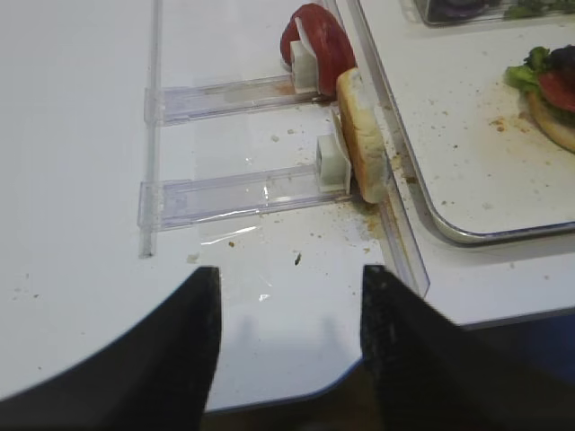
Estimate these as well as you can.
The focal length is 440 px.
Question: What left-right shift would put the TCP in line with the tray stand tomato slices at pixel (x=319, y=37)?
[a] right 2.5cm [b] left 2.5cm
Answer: a

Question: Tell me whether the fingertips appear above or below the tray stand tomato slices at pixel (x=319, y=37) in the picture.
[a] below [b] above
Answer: a

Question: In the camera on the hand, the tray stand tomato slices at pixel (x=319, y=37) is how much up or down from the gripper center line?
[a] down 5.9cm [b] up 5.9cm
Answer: b

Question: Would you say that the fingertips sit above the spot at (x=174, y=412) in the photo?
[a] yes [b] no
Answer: a

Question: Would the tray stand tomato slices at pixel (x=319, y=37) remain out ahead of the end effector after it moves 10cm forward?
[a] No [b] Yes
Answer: b

